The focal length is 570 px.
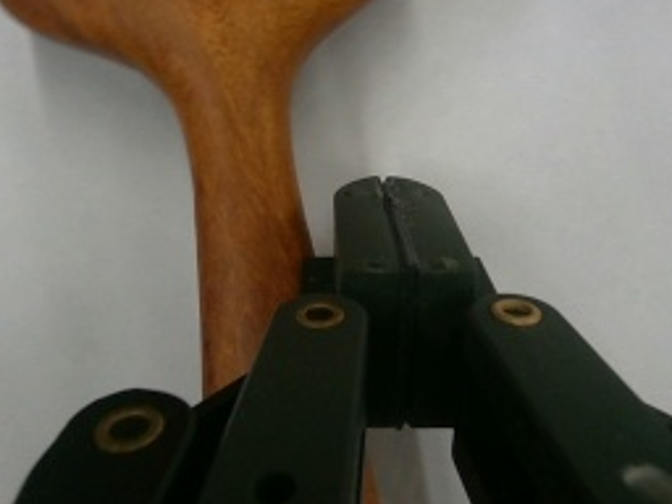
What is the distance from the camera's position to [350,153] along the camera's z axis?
0.119 meters

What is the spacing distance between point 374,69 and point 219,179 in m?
0.052

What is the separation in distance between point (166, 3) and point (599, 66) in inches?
3.40

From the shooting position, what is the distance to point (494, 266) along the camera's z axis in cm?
11.4

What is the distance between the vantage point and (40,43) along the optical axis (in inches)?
5.03

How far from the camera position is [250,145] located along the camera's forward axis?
0.084m

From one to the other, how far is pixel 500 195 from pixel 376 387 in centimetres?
5.3

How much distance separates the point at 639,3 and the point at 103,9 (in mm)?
105

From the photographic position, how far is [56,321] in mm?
121

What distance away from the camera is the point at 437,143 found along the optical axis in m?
0.118

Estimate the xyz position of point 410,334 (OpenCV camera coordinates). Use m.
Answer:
(0.011, 0.012, 0.080)

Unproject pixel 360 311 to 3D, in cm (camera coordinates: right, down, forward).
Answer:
(0.3, 0.7, 7.1)

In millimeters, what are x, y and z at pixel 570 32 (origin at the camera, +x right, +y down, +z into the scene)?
(49, -46, 118)

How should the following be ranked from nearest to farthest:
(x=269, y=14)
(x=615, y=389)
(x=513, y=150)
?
(x=615, y=389) → (x=269, y=14) → (x=513, y=150)

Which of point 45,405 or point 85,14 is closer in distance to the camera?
point 85,14

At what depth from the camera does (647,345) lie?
0.363 ft

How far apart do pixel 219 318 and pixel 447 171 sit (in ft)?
0.186

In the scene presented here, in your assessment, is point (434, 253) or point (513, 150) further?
point (513, 150)

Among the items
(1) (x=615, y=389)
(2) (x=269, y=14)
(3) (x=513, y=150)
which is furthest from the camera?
(3) (x=513, y=150)

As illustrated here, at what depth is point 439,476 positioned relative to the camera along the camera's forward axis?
11.1 cm

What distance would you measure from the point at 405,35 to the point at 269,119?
51mm

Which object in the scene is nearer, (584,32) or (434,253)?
(434,253)

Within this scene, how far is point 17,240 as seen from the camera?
12.4 cm
